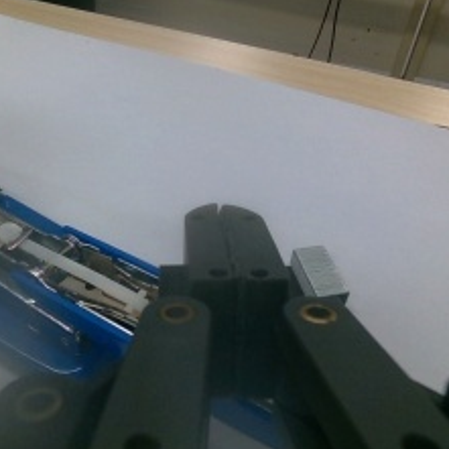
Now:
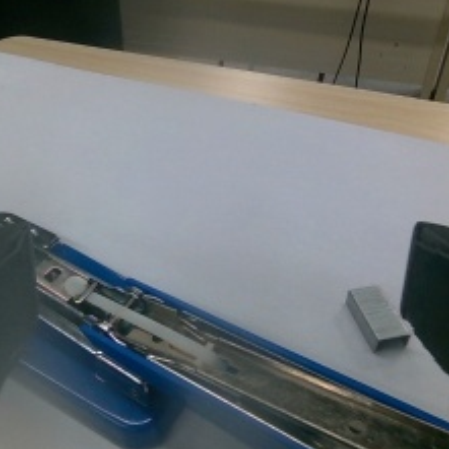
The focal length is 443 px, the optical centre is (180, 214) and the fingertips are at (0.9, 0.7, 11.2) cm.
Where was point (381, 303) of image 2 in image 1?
[324, 263]
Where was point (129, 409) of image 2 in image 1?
[60, 358]
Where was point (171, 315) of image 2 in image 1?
[106, 263]
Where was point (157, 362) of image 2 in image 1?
[87, 308]
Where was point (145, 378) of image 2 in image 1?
[77, 327]
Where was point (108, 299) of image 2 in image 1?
[42, 246]
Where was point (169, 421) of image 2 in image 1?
[101, 370]
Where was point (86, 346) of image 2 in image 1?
[18, 294]
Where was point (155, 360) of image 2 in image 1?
[85, 306]
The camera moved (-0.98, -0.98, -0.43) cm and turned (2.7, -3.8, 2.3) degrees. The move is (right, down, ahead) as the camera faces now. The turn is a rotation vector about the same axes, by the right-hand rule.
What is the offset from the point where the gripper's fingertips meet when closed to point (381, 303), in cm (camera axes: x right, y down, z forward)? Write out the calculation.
In image 1: (324, 263)
Lens distortion: small
With the camera's turn undone = (324, 263) rotated by (-2.7, 3.8, -2.3) degrees = (361, 279)
Parallax in y = 279 - 303 = -24 px
Pixels from centre = 279 - 214 = 65 px
Depth = (focal length · move down - pixels from centre · move ahead) / parallax = (443 · (-0.98) - 65 · (-0.43)) / (-24) = (-434.14 - (-27.95)) / (-24) = -406.19 / (-24) = 16.9 cm
Right of the camera = (x - centre x) · depth / focal length = (381 - 180) · 16.9 / 443 = 7.7 cm
Down from the camera = (y - centre y) · depth / focal length = (303 - 214) · 16.9 / 443 = 3.4 cm
Offset = (right, down, depth) - fingertips = (7.7, 3.4, 16.9) - (0.9, 0.7, 11.2) = (6.8, 2.7, 5.7) cm
Would the fingertips close on that exact spot? no
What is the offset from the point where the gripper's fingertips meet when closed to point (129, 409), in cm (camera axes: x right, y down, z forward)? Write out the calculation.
In image 1: (60, 358)
Lens distortion: small
With the camera's turn undone = (60, 358) rotated by (-2.7, 3.8, -2.3) degrees = (96, 383)
Parallax in x = 96 - 129 = -33 px
Pixels from centre = 96 - 180 = -84 px
Depth = (focal length · move right - pixels from centre · move ahead) / parallax = (443 · (-0.98) - (-84) · (-0.43)) / (-33) = (-434.14 - 36.12) / (-33) = -470.26 / (-33) = 14.3 cm
Right of the camera = (x - centre x) · depth / focal length = (129 - 180) · 14.3 / 443 = -1.6 cm
Down from the camera = (y - centre y) · depth / focal length = (409 - 214) · 14.3 / 443 = 6.3 cm
Offset = (right, down, depth) - fingertips = (-1.6, 6.3, 14.3) - (0.9, 0.7, 11.2) = (-2.5, 5.6, 3.1) cm
Would the fingertips close on that exact spot? no
